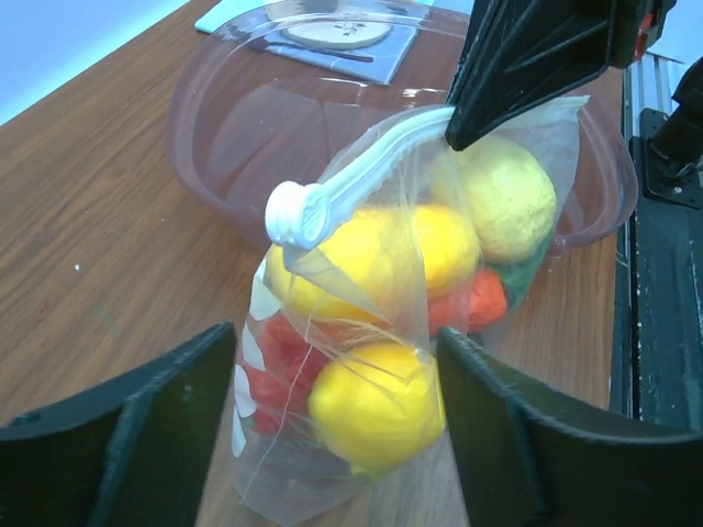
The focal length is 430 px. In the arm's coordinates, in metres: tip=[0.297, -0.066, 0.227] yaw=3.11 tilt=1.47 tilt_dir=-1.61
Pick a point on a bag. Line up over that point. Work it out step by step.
Bag: pixel (441, 240)
Where the gripper would land: (324, 465)
Gap right in the picture ≈ 0.049 m
Gap up in the picture ≈ 0.064 m
Picture right, in the arm's axes = (cos(yaw), sin(yaw)) = (cos(3.11), sin(3.11)) = (-1.000, 0.032)
Picture up, in the arm's axes = (-sin(yaw), cos(yaw)) = (-0.032, -1.000)
Move = gap right · picture right + gap up · picture up = 0.049 · (-1.000, 0.032) + 0.064 · (-0.032, -1.000) = (-0.051, -0.062) m
New position = tip + move = (0.297, -0.066) + (-0.051, -0.062) = (0.246, -0.128) m
Length of the move = √((-0.051)² + (-0.062)²) = 0.080 m
Lined up before moving (within 0.02 m)? 0.080 ≥ 0.02, so no
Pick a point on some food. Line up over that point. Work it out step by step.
Food: pixel (509, 194)
Where the gripper would land: (324, 465)
Gap right in the picture ≈ 0.093 m
Gap up in the picture ≈ 0.102 m
Picture right, in the arm's axes = (cos(yaw), sin(yaw)) = (cos(3.11), sin(3.11)) = (-1.000, 0.032)
Picture up, in the arm's axes = (-sin(yaw), cos(yaw)) = (-0.032, -1.000)
Move = gap right · picture right + gap up · picture up = 0.093 · (-1.000, 0.032) + 0.102 · (-0.032, -1.000) = (-0.096, -0.099) m
New position = tip + move = (0.297, -0.066) + (-0.096, -0.099) = (0.201, -0.165) m
Length of the move = √((-0.096)² + (-0.099)²) = 0.138 m
Lined up before moving (within 0.02 m)? 0.138 ≥ 0.02, so no
